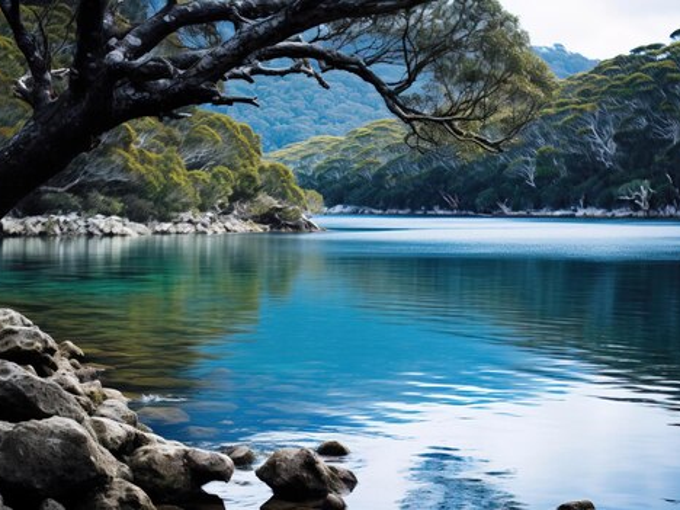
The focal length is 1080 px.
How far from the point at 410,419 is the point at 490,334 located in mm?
8920

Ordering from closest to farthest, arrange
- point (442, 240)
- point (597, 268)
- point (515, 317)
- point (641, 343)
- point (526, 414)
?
point (526, 414), point (641, 343), point (515, 317), point (597, 268), point (442, 240)

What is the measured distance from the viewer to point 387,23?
645 inches

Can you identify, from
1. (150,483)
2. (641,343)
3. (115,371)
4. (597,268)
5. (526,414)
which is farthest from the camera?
(597,268)

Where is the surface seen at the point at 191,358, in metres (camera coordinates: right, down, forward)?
(-2.52, 1.74, 18.26)

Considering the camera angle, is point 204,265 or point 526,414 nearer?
point 526,414

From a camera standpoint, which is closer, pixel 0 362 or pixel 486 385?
pixel 0 362

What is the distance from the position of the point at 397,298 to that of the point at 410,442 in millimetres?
17873

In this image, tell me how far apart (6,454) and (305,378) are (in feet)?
29.2

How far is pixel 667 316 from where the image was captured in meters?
25.7

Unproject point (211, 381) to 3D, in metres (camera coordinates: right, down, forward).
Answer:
(-1.89, 1.86, 15.89)

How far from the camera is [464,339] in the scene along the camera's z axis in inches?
836

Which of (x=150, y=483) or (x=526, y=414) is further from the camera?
(x=526, y=414)

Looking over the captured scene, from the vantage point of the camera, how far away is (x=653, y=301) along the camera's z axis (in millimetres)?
29202

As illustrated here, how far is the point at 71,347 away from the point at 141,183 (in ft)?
178

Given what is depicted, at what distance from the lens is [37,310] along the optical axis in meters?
25.0

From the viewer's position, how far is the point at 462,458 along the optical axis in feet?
37.0

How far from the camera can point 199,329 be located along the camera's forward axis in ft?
73.4

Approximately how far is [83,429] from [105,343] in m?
11.5

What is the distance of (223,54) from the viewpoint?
985cm

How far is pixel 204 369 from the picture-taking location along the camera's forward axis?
669 inches

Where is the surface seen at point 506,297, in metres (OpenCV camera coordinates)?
(4.64, 1.18, 30.36)

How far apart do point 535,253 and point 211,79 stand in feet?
145
